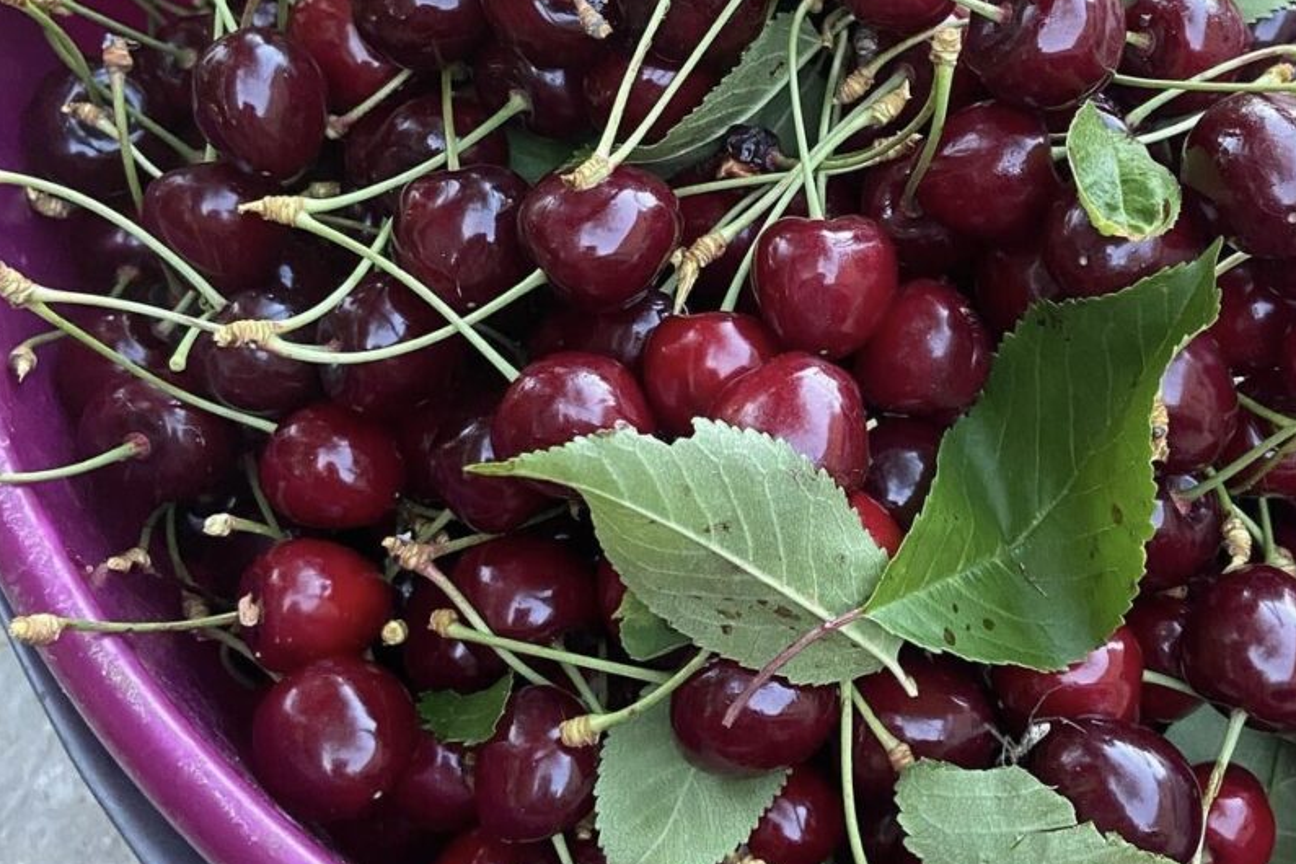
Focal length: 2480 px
Prompt: Wider than 5 centimetres? I mean the green leaf at pixel column 729, row 543.
Response: no

Prompt: Along the viewing direction, how far away is the green leaf at pixel column 729, row 543 (centimetres)?
Response: 34

Prompt: How long is the dark red cherry at pixel column 753, row 726 physically (centimetres)?
Response: 2

